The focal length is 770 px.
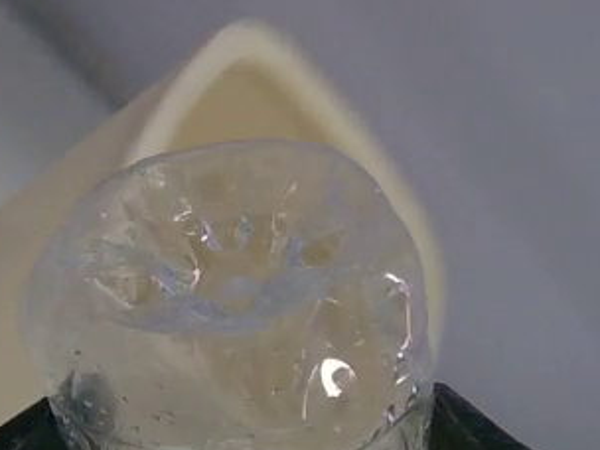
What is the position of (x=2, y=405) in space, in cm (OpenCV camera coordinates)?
(-14.2, 8.6, 35.9)

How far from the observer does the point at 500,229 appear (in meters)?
0.704

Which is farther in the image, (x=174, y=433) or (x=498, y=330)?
(x=498, y=330)

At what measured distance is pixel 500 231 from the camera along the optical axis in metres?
0.706

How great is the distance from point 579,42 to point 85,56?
399 mm

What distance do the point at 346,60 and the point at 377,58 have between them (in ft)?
0.083

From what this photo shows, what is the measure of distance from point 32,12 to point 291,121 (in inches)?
13.22

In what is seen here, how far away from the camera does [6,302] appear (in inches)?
13.14

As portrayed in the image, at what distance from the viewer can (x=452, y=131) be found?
2.114 feet

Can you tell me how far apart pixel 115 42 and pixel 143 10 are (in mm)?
44

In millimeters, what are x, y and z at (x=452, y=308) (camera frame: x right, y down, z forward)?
(157, 87, 789)

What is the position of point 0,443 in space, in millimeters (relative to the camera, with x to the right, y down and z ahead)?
(-42, 30, 104)

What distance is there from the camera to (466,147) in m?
0.652

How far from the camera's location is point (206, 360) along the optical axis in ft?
0.433

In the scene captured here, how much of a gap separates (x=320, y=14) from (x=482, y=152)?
0.575 ft

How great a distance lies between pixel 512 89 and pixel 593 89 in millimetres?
59

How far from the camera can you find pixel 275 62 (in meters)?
0.416

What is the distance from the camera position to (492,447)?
0.334 feet

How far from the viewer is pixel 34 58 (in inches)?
25.59
